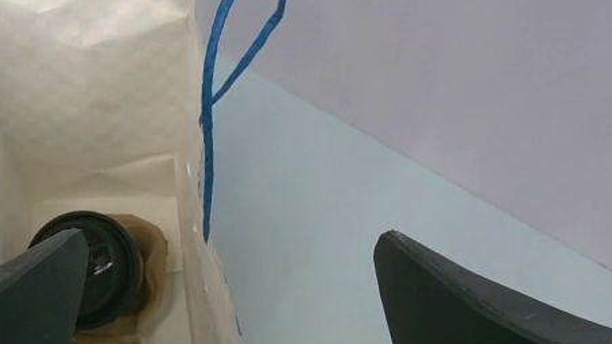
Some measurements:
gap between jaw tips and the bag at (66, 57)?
26.4 centimetres
